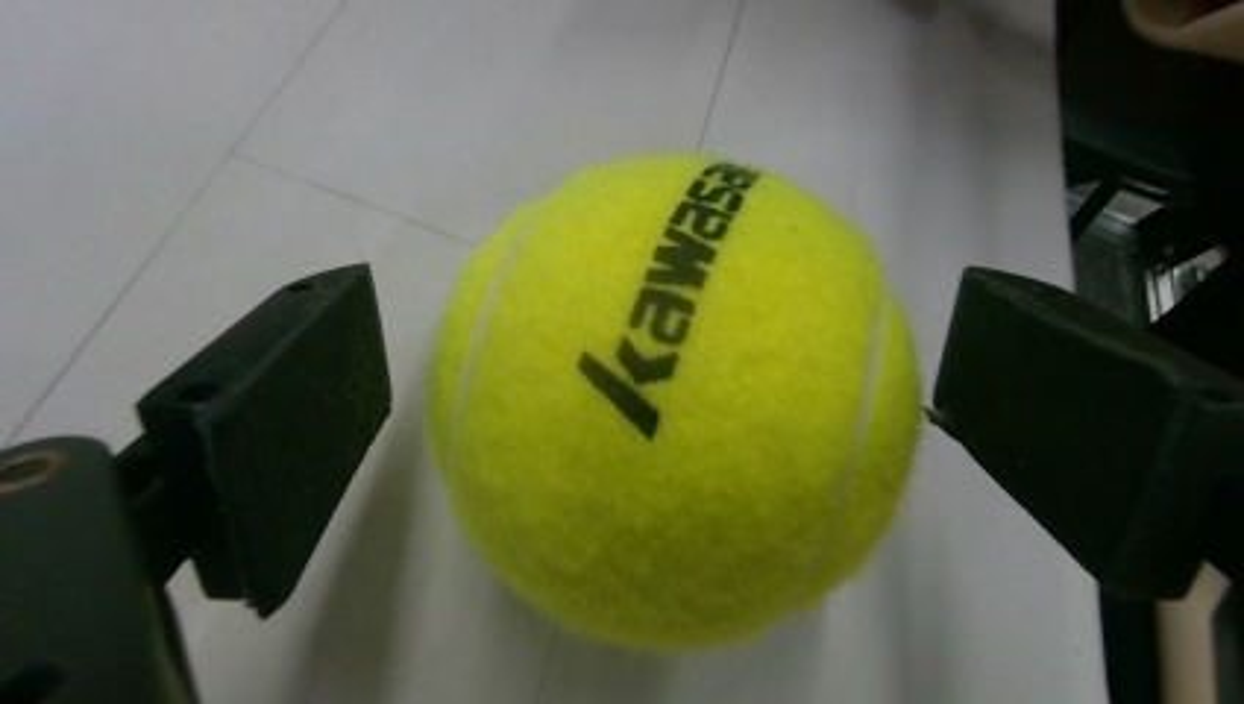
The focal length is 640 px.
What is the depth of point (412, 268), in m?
0.13
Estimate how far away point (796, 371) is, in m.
0.06
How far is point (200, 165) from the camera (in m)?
0.13
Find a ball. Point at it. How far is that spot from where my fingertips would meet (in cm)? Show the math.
Where the fingertips would meet: at (649, 324), depth: about 10.8 cm
Ball: at (670, 400), depth: about 6.1 cm
Ahead = object depth - fingertip depth = 6.1 - 10.8 = -4.7 cm
Right of the fingertips: about 0.0 cm
Down from the fingertips: about 0.9 cm
Distance = sqrt(ahead^2 + right^2 + down^2) = sqrt((-4.7)^2 + 0.0^2 + 0.9^2) = 4.8 cm
